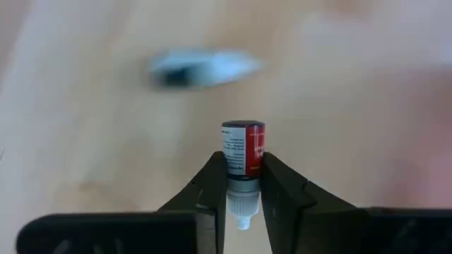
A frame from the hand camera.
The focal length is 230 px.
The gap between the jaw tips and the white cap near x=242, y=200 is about 0.020 metres.
